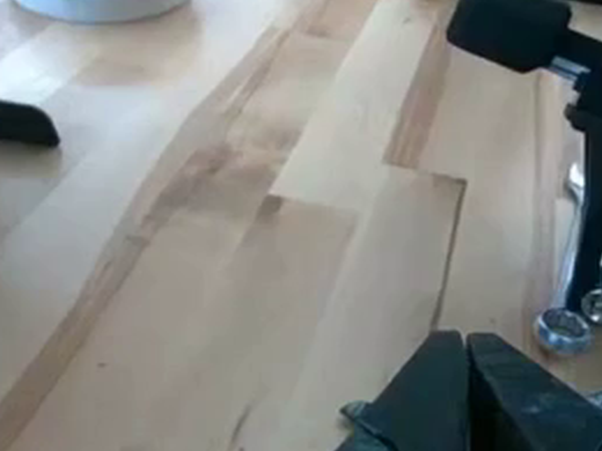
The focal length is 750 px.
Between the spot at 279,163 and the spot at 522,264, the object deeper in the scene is the spot at 279,163.
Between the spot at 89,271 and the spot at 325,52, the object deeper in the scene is the spot at 325,52.
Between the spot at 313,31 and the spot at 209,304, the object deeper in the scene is the spot at 313,31.
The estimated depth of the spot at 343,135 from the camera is 0.390 meters.
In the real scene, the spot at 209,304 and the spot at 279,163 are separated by 0.101 meters, point to point.
